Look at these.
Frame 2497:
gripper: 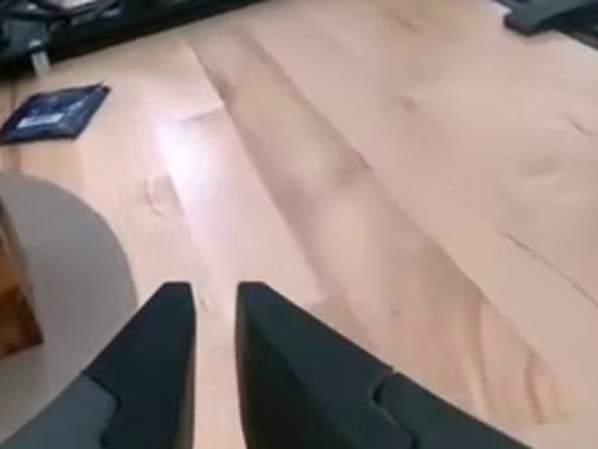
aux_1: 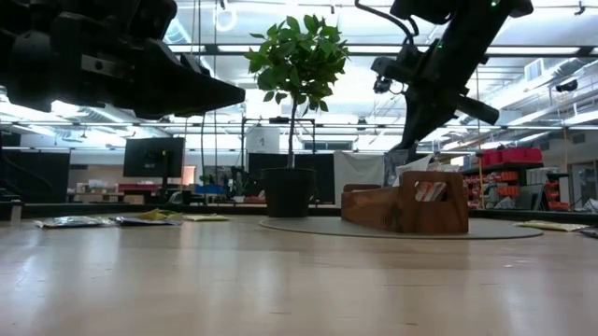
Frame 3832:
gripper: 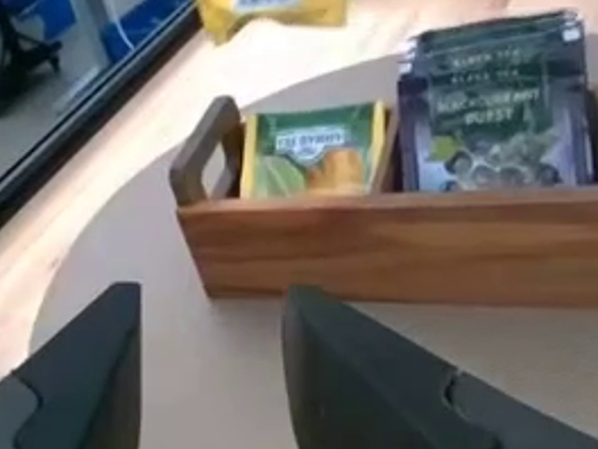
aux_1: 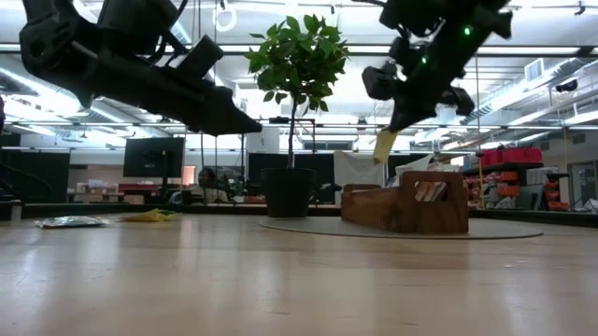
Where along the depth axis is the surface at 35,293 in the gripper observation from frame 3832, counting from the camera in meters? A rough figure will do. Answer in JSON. {"estimate_m": 0.36}
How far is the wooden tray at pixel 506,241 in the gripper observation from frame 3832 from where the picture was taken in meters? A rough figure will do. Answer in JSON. {"estimate_m": 0.27}
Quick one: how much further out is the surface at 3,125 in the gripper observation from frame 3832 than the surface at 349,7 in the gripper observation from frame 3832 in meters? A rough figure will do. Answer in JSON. {"estimate_m": 2.14}
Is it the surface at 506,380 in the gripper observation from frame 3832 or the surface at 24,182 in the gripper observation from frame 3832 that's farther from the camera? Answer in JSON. {"estimate": "surface at 24,182 in the gripper observation from frame 3832"}
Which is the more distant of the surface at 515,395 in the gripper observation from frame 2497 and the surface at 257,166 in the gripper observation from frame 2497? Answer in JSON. {"estimate": "surface at 257,166 in the gripper observation from frame 2497"}
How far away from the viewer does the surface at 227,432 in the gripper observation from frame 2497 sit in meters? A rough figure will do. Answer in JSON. {"estimate_m": 0.25}
